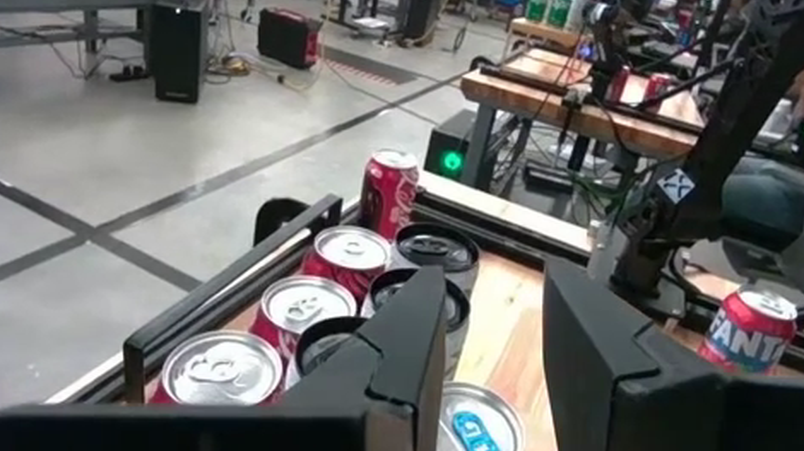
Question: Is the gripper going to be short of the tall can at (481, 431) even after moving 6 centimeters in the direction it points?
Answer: yes

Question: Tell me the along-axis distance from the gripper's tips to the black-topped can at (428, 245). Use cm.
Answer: 22.3 centimeters

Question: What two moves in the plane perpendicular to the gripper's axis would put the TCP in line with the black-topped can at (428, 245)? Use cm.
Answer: left by 0.9 centimeters, down by 9.4 centimeters

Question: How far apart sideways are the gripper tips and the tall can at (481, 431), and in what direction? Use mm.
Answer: right by 15 millimeters

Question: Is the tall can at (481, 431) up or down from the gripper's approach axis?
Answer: down

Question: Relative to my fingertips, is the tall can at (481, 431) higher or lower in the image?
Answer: lower

